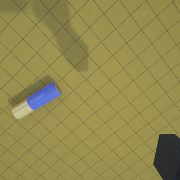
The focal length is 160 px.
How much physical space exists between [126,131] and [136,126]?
0.042 feet

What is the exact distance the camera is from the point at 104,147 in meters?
0.187

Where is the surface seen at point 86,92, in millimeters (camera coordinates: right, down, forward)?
(-4, 3, 164)

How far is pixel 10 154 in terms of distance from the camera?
6.81 inches

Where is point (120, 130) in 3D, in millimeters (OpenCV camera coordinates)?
(34, 45, 182)

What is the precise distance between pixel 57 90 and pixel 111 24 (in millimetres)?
78

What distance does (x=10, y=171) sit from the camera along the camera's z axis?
180 millimetres

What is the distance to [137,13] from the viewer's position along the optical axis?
0.148m

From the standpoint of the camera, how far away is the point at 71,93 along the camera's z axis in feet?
0.530

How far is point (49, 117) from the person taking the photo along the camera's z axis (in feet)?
0.545

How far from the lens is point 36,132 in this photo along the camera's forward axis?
0.169m

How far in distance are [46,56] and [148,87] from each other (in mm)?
109

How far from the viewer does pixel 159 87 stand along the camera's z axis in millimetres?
173

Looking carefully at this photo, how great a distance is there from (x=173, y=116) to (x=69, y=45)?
138 millimetres

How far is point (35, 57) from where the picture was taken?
14.6cm

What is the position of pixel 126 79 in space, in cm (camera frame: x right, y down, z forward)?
(3.7, -1.0, 16.5)
